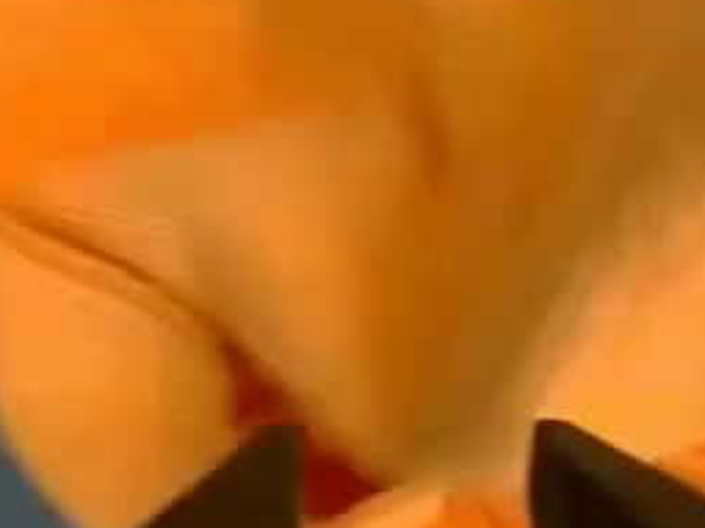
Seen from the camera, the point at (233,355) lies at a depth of 18.2 cm.
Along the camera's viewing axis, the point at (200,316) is 17.6 cm out.
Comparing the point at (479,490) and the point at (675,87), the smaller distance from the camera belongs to the point at (675,87).
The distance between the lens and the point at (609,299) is 17.1 cm.
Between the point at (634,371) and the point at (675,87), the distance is 5.6 cm.
